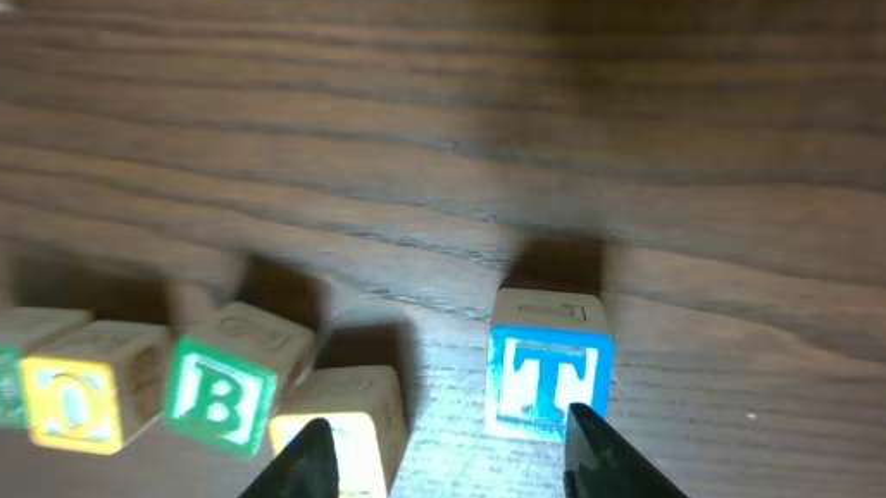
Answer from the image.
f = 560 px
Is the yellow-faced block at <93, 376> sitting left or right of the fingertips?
left
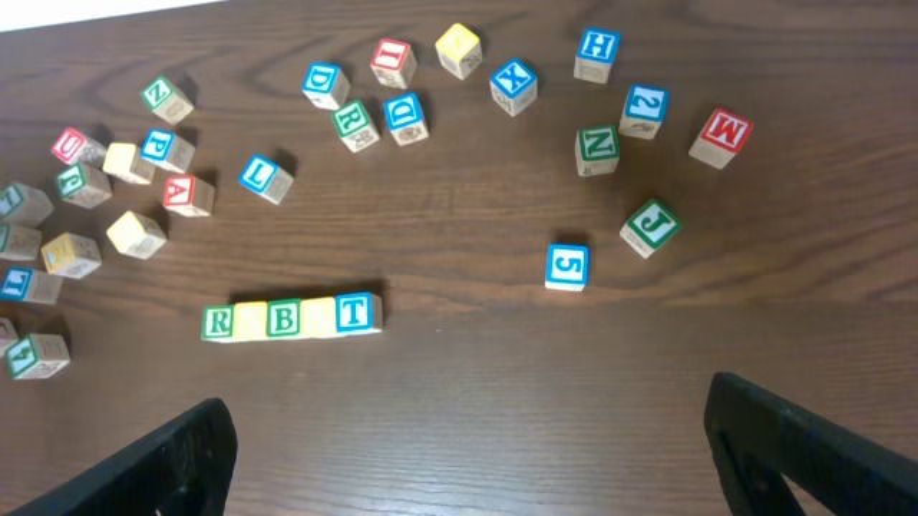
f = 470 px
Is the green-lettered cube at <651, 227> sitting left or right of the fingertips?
right
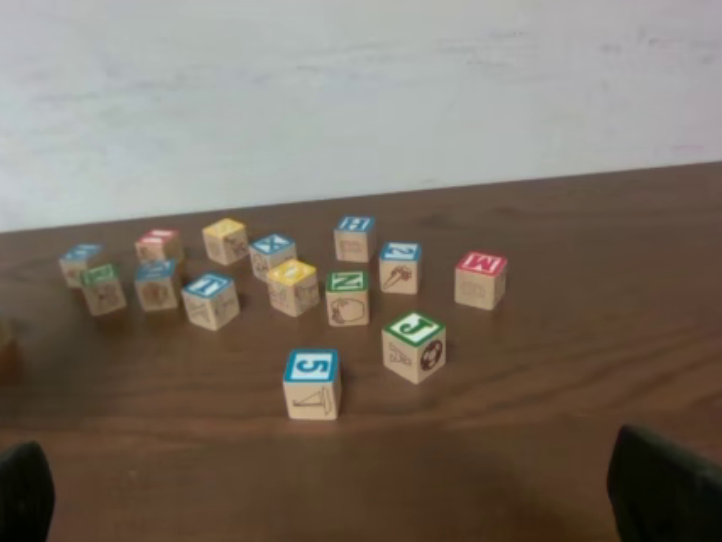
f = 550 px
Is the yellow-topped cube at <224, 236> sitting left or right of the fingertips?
left
